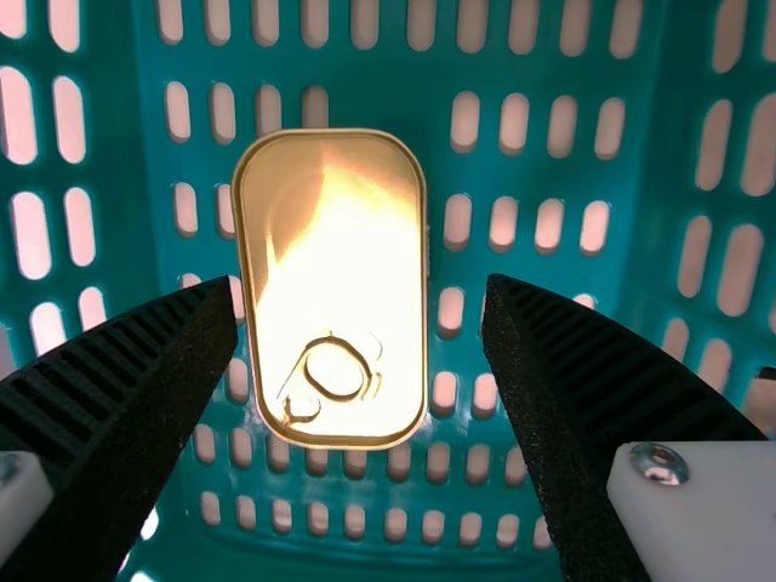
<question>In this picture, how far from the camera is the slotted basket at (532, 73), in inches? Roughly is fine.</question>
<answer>7in</answer>
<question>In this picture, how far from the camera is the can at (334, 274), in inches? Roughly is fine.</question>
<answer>6in</answer>
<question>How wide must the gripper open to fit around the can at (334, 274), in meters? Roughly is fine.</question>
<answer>0.06m</answer>
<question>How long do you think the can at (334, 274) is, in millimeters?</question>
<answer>103mm</answer>
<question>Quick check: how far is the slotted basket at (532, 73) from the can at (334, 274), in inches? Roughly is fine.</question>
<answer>4in</answer>
